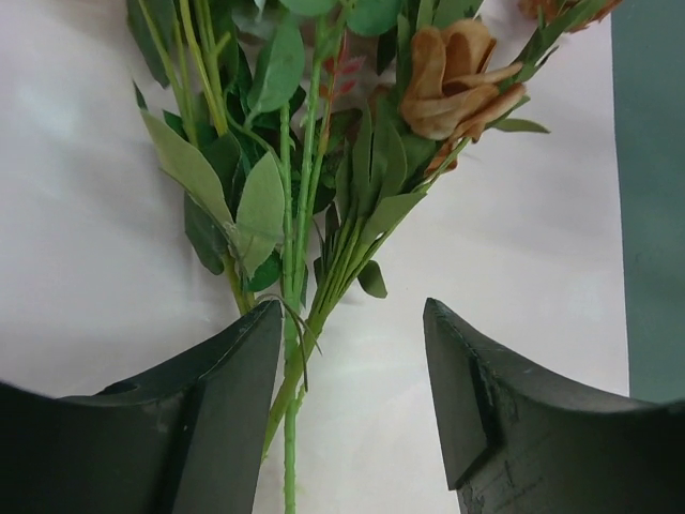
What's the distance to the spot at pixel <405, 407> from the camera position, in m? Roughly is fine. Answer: 0.22
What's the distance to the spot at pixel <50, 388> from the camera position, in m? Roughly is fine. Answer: 0.16
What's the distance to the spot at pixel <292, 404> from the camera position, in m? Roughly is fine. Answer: 0.18
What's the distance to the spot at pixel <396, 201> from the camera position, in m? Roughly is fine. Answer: 0.16
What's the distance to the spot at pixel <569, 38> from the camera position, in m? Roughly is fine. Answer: 0.26
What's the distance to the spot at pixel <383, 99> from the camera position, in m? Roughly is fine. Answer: 0.17
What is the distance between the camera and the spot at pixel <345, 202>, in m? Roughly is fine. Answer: 0.17
